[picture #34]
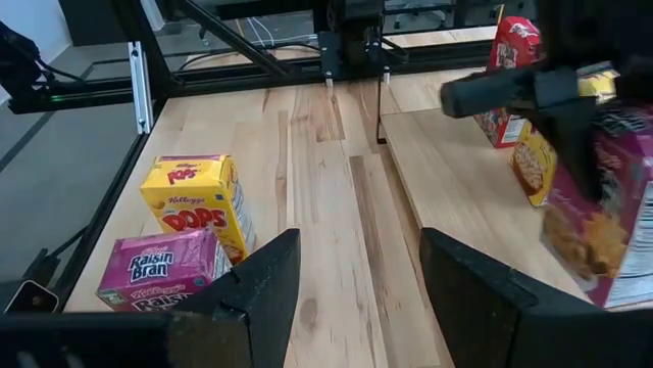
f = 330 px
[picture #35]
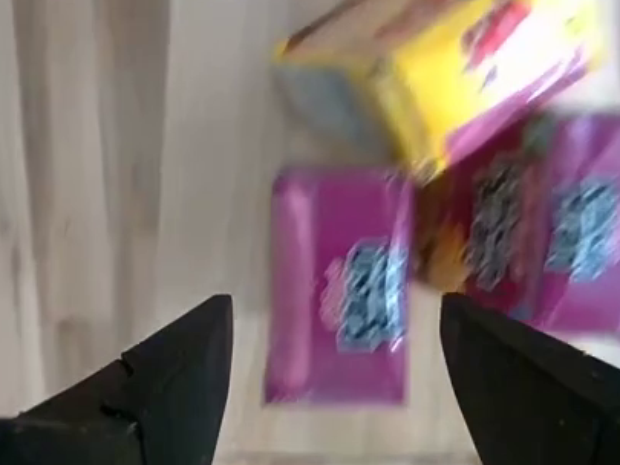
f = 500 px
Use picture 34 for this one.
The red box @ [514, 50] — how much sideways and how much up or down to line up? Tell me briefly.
Roughly 177 millimeters right and 66 millimeters up.
